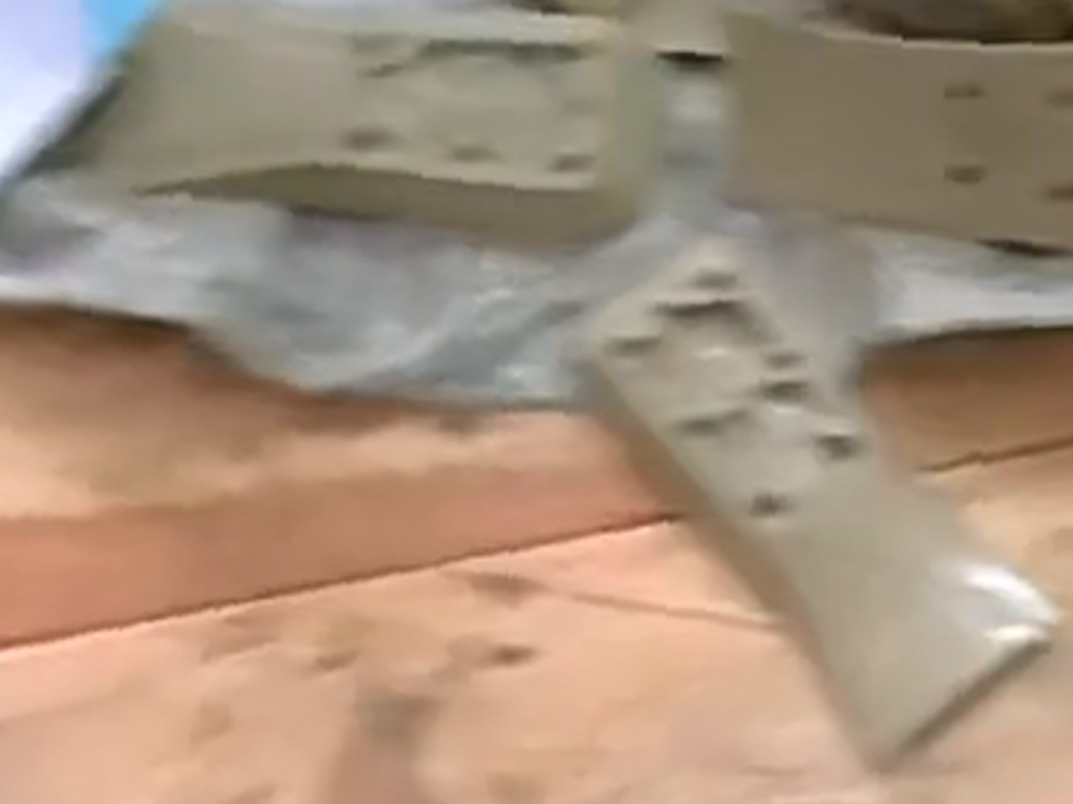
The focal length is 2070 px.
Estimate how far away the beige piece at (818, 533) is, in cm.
39.1
